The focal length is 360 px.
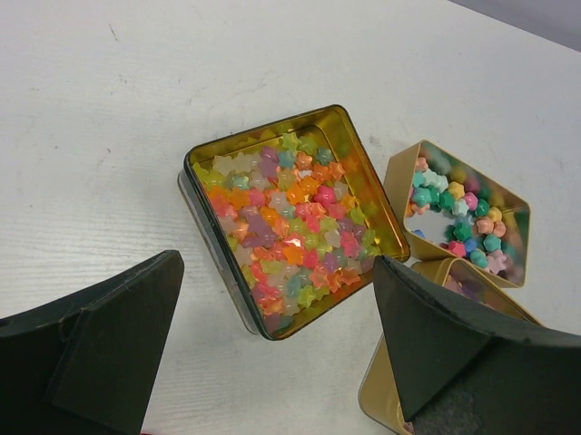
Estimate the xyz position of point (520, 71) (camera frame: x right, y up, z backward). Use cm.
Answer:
(38.6, 25.0, -58.6)

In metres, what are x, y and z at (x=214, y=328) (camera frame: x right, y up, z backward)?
(-0.065, -0.094, -0.313)

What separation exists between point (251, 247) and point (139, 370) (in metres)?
0.217

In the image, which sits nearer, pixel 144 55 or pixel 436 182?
pixel 144 55

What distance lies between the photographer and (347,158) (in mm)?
377

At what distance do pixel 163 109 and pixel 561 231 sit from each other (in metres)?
0.595

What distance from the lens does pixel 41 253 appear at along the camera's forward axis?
27.1cm

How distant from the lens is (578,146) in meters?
0.616

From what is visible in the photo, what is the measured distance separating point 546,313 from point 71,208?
595mm

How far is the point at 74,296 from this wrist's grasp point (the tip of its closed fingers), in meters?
0.076

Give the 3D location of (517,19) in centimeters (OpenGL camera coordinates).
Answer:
(39.5, 34.9, -60.7)

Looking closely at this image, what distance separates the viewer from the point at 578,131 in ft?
2.052

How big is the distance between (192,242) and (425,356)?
25.8cm

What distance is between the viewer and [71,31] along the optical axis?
31.1 centimetres

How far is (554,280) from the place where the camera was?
518 mm

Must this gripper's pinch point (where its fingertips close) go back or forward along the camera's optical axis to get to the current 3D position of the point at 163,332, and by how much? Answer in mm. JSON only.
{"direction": "back", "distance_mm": 18}

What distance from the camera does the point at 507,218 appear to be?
0.469 m

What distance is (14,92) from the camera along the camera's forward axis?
0.285 m

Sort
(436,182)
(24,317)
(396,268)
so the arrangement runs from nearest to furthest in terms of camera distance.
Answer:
1. (24,317)
2. (396,268)
3. (436,182)

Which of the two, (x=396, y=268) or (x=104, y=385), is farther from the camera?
(x=396, y=268)

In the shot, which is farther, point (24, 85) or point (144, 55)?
point (144, 55)

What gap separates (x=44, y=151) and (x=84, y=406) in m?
0.272

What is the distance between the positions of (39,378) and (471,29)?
2.215 feet

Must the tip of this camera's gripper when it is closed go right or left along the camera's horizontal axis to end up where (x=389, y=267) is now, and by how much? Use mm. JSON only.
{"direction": "right", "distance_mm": 41}

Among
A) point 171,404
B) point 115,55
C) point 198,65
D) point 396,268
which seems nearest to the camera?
point 396,268

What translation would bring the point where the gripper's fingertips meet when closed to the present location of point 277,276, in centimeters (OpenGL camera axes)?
(-0.5, -3.4, -18.2)

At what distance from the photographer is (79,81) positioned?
306 millimetres
